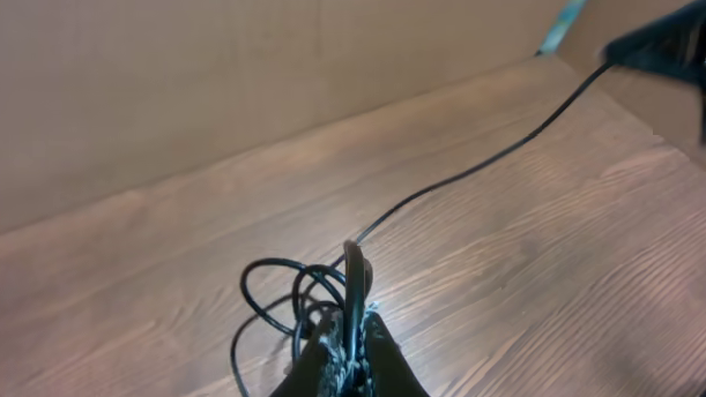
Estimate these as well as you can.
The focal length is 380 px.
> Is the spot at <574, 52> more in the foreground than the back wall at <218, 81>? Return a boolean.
false
